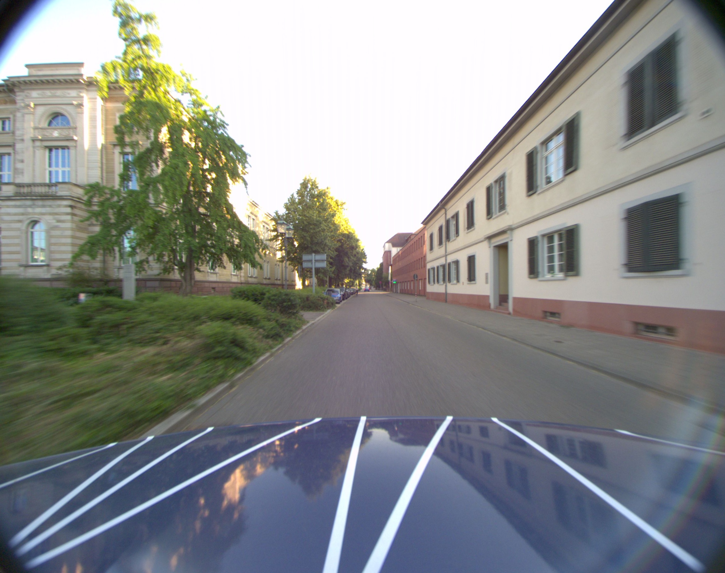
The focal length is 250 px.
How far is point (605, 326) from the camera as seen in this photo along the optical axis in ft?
23.3

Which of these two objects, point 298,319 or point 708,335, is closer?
point 708,335

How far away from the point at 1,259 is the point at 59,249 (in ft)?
26.0

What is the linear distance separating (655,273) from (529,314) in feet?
15.8

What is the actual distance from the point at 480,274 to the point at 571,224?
266 inches

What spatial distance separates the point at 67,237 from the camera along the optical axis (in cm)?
1930

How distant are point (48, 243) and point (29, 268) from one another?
2.32m

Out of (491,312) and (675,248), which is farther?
(491,312)

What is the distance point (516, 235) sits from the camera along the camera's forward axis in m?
11.2

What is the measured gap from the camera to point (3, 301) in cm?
442

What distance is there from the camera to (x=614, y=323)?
687 cm

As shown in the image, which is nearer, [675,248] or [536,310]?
[675,248]

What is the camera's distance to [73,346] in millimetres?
4653

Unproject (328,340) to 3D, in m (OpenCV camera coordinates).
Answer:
(-1.12, 1.62, 8.00)

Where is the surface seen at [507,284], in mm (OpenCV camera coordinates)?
(7509, -260, 13347)

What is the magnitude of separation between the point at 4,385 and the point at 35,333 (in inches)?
72.0

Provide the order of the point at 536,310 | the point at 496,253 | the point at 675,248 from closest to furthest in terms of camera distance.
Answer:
the point at 675,248
the point at 536,310
the point at 496,253

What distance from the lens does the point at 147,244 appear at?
1758 centimetres

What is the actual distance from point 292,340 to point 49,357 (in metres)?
4.66

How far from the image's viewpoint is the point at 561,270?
9.61m

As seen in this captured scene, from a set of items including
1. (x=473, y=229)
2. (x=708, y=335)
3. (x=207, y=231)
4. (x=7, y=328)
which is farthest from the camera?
(x=207, y=231)

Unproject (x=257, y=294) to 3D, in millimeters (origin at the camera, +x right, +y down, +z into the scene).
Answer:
(-3862, 195, 9263)

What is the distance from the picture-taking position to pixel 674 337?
5.59 meters
